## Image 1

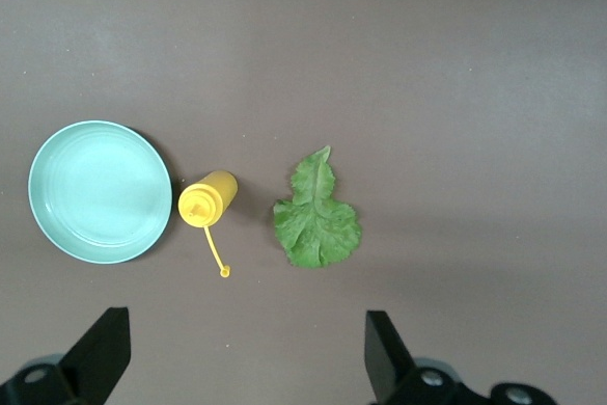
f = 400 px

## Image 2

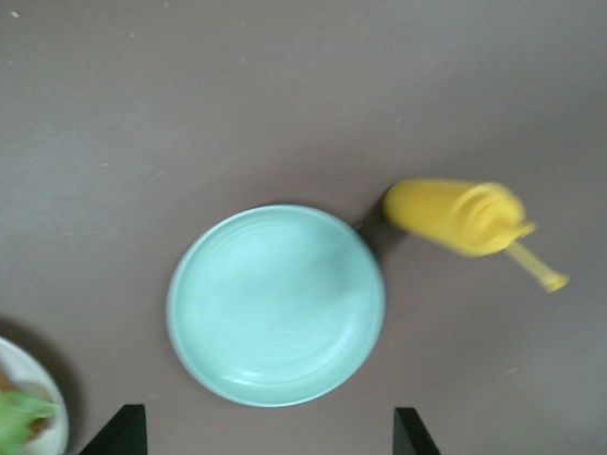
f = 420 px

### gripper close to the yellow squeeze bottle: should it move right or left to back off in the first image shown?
right

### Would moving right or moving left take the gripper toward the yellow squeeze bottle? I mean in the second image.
right

